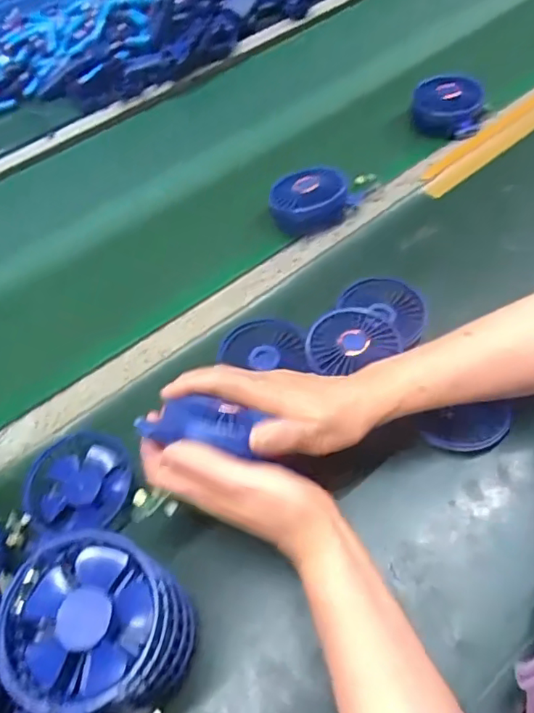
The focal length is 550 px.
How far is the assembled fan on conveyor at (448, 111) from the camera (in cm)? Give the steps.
Endpoints: (410, 110), (486, 110)
Physical size ≈ 10.2 cm
Size in the image = 486 − 410 = 76 px
Depth = focal length × physical size ÷ size in the image = 550 × 10.2 ÷ 76 = 73.8 cm
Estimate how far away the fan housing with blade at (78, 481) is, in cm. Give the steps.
Endpoints: (24, 483), (134, 482)
Physical size ≈ 9.4 cm
Size in the image = √((134 − 24)² + (483 − 482)²) = 110 px
Depth = focal length × physical size ÷ size in the image = 550 × 9.4 ÷ 110 = 47.0 cm
